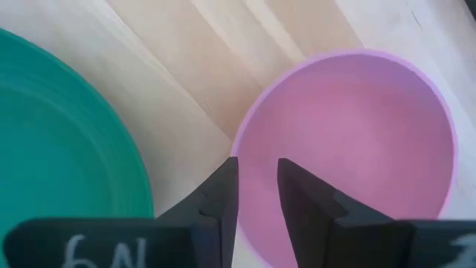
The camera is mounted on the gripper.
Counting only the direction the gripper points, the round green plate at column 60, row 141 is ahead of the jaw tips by 6.8 centimeters.
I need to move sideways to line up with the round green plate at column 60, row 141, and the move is 14.3 centimeters left.
